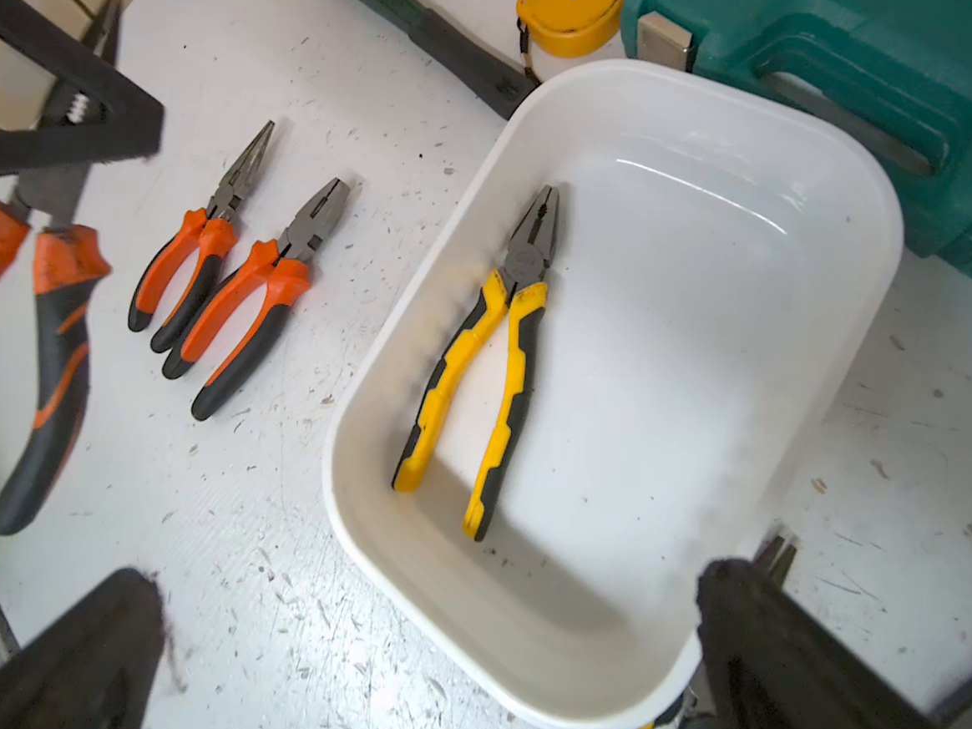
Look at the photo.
Would the hand remain short of the storage box @ (853, 244) following a 10 inches forward move along its axis? Format: JSON

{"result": false}

Which direction, left or right, aligns the end effector with the storage box @ (853, 244)? Format: JSON

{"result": "right"}

